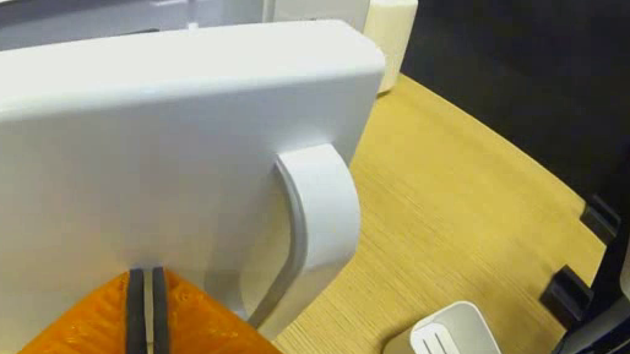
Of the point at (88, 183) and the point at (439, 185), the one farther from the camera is the point at (439, 185).
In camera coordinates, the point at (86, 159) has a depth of 8.6 centimeters.
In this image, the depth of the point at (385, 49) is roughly 45.7 centimeters.
